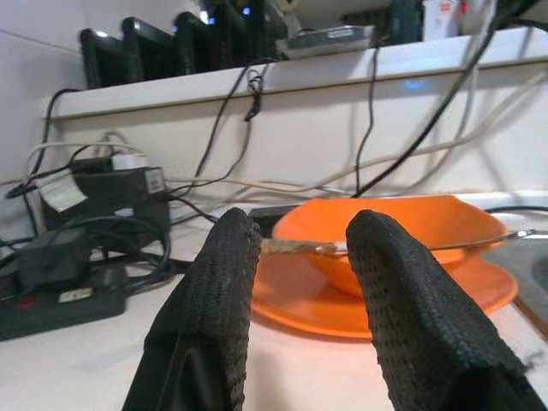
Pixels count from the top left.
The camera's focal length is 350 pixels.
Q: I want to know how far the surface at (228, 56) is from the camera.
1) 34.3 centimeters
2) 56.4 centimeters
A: 2
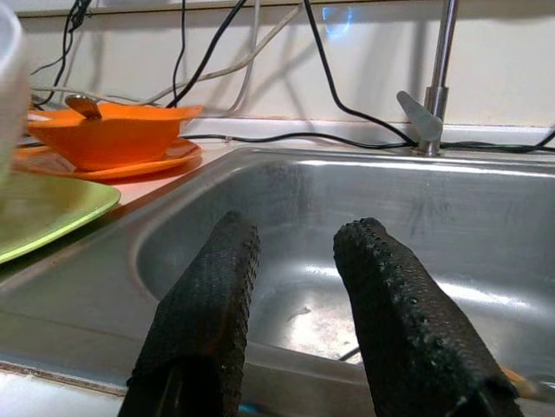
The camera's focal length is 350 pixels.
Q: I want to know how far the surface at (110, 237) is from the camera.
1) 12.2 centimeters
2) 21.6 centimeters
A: 2
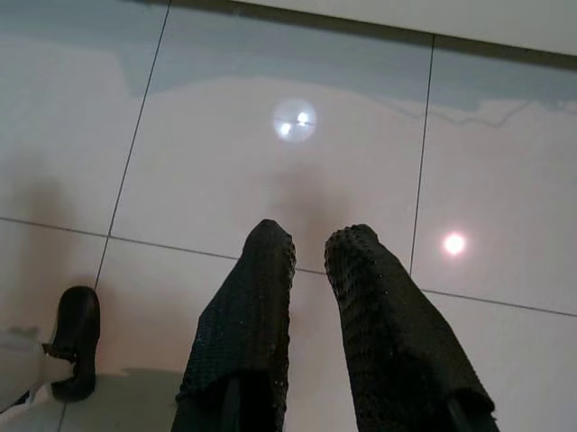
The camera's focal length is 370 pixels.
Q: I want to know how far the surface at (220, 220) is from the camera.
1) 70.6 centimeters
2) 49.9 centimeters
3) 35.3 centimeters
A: 1
